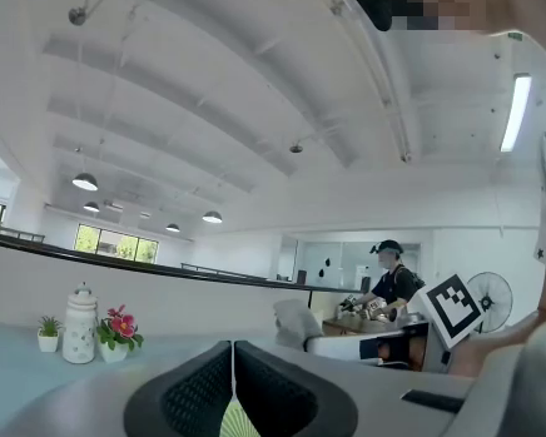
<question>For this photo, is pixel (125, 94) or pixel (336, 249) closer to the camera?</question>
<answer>Pixel (125, 94).</answer>
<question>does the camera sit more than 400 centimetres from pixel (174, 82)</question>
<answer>No.</answer>
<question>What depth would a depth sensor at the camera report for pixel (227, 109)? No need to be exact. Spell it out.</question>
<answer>Three hundred sixteen centimetres.</answer>
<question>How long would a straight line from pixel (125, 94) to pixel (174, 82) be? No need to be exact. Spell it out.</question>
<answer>Eighty-nine centimetres.</answer>
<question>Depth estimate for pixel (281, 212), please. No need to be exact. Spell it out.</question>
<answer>Four hundred ninety-nine centimetres.</answer>
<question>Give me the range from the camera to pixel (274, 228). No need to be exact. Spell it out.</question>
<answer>Four hundred ninety-four centimetres.</answer>
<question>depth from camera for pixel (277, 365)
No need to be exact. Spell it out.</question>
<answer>Seven centimetres.</answer>
